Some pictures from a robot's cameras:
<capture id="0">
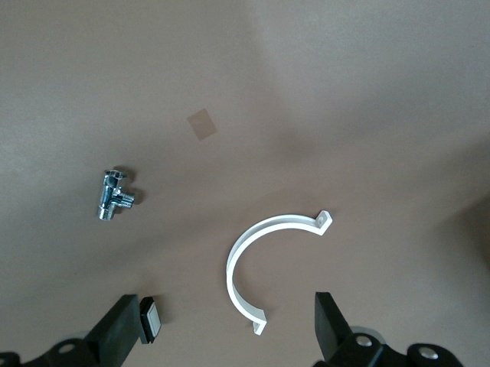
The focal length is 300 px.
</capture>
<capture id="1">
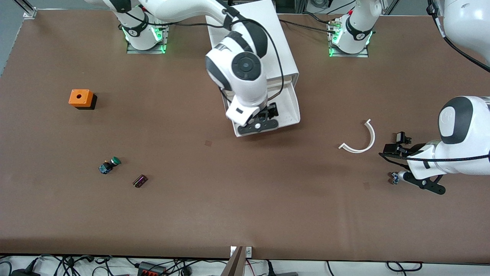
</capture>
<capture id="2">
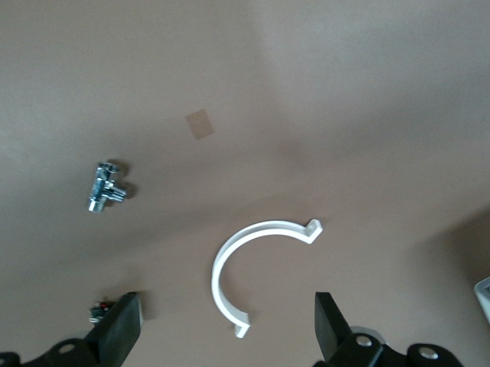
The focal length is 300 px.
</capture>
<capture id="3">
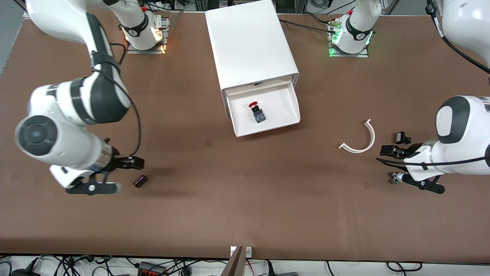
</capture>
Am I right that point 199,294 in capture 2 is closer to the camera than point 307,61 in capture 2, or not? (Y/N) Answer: N
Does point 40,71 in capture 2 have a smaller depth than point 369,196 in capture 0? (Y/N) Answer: Y
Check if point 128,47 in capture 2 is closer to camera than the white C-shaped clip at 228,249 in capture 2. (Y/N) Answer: Y
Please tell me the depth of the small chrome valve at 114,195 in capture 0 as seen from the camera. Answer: about 34.0cm
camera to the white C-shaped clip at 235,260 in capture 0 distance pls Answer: about 37.9cm
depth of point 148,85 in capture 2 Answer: about 32.2cm
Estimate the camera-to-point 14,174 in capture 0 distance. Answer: about 33.3cm
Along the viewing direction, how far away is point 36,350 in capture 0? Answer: about 40.7cm
